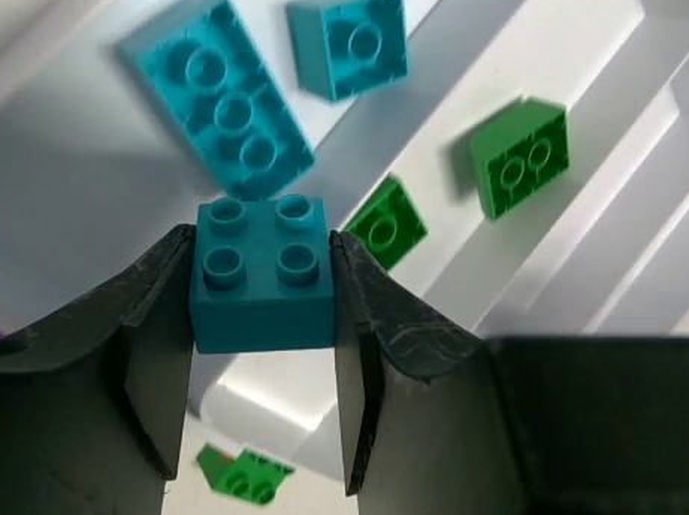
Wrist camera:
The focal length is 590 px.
1. Is the gripper to the left of the green brick at (519, 148) in the image?
Yes.
2. The cyan lego at (198, 55), relative to the gripper: left side or right side?
Left.
3. Need depth of the green lego at (250, 478) from the camera.
9.5 inches.
4. Quick check: fingertips to the cyan lego at (198, 55), along the approach axis, how far?
2.0 inches.
